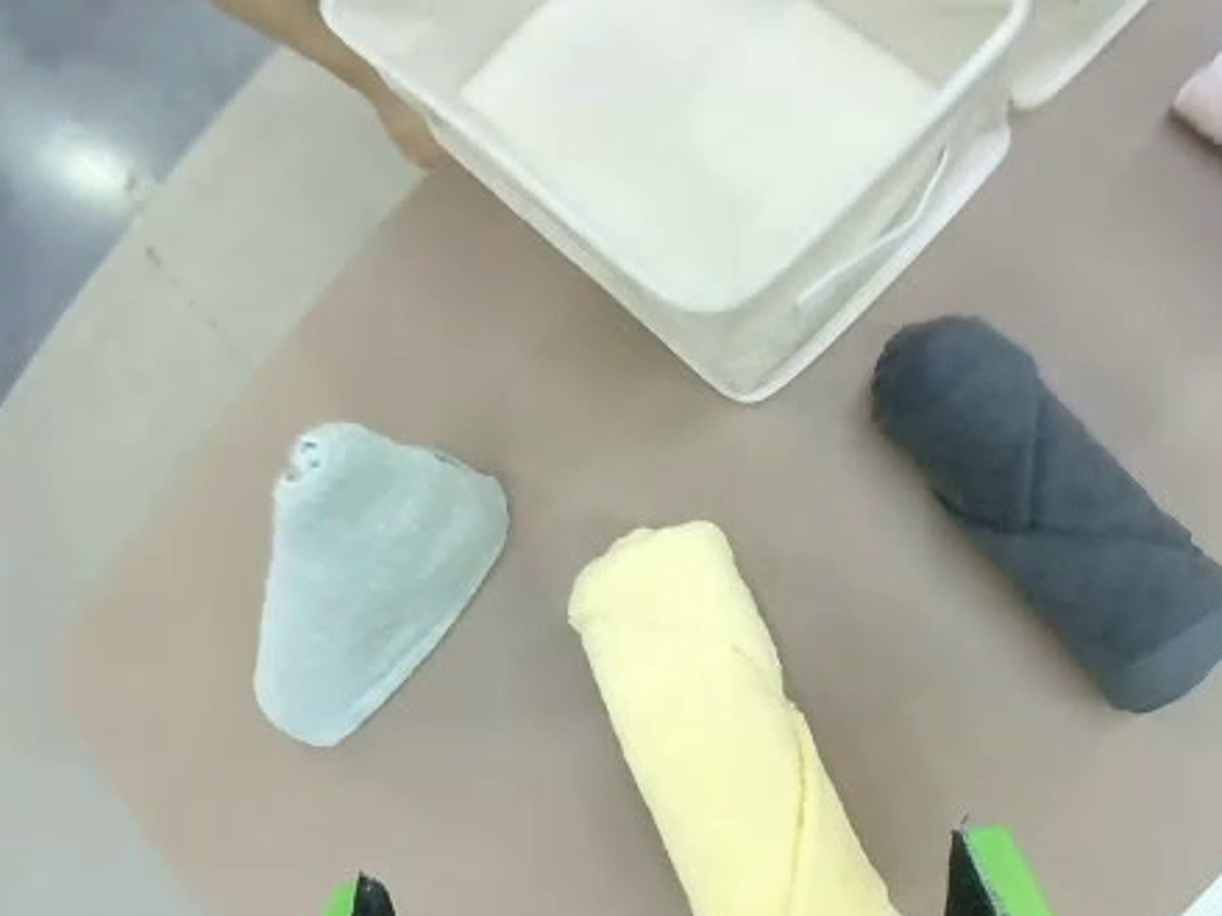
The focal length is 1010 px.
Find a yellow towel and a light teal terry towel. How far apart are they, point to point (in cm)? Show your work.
Yellow towel: pixel (786, 897), depth ≈ 43.5 cm
Light teal terry towel: pixel (385, 530), depth ≈ 40.5 cm
Offset across the image ≈ 23.8 cm
Depth offset = 43.5 - 40.5 = 3.0 cm
Total distance = √(offset across the image² + depth offset²) = √(23.8² + 3.0²) = 24.0 cm
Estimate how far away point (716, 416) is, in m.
0.517
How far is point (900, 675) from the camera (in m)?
0.487
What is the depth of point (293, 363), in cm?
59.1
